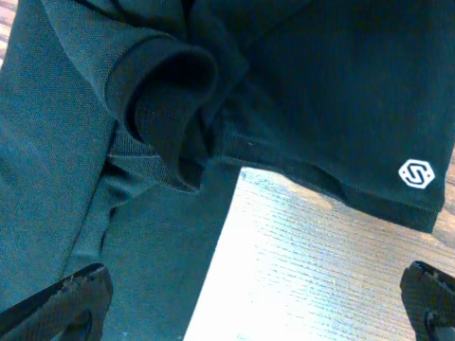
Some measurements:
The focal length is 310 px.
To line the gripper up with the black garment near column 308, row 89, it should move 1.1 inches right and 1.5 inches up.
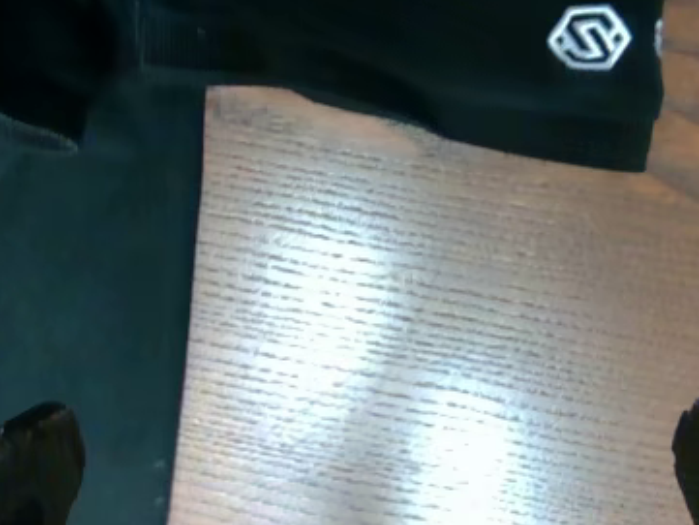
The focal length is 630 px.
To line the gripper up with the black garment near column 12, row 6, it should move 2.9 inches left and 2.1 inches up.
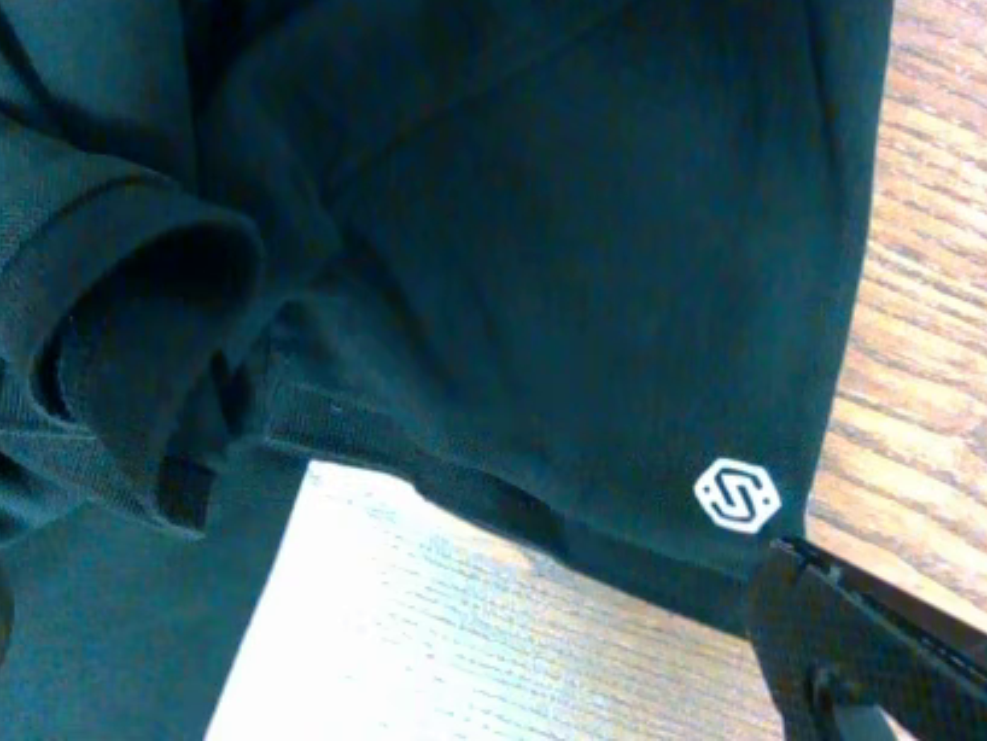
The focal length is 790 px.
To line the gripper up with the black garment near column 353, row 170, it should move 0.2 inches left and 0.9 inches up.
